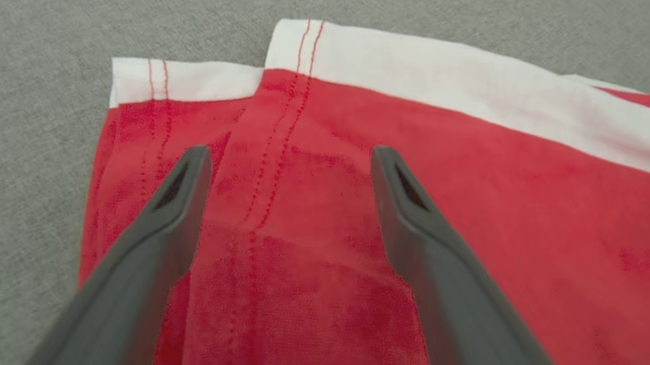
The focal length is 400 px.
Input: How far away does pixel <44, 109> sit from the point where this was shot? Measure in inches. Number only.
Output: 5.1
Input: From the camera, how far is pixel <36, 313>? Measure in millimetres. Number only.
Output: 103
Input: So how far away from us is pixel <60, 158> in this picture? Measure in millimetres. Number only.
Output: 122
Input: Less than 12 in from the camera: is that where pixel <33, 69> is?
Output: yes
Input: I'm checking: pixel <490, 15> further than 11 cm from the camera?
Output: yes
